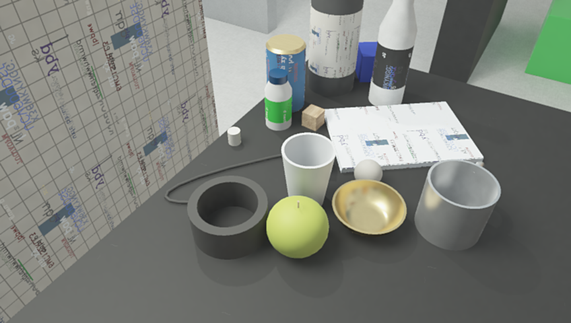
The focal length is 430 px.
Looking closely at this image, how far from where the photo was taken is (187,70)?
3.678 feet

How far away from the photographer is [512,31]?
2.39 metres

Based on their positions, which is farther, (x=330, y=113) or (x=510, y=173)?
(x=330, y=113)

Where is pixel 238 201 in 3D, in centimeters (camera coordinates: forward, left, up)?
(58.2, 6.4, -5.5)

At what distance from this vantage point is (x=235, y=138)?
676 mm

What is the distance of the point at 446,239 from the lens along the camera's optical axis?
20.73 inches

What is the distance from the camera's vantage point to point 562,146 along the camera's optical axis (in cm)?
68.7

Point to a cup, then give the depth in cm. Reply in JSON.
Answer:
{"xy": [308, 156], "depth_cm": 58.2}

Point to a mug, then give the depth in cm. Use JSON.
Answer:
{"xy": [450, 217], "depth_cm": 50.1}

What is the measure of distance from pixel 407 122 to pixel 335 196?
23.6 centimetres

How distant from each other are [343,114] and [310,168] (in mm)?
249

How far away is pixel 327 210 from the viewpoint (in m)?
0.58

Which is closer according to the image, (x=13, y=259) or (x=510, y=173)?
(x=510, y=173)

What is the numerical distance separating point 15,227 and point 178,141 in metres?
0.46

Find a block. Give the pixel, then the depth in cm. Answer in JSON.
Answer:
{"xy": [313, 117], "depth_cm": 69.9}

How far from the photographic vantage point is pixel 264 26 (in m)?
2.33

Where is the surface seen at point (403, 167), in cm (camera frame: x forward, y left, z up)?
(64.6, -17.9, -0.9)

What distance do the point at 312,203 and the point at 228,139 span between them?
0.23 metres

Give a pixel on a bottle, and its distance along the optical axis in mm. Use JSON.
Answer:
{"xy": [278, 100], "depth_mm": 675}

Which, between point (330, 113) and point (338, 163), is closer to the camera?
point (338, 163)

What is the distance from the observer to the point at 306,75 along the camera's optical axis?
0.85m
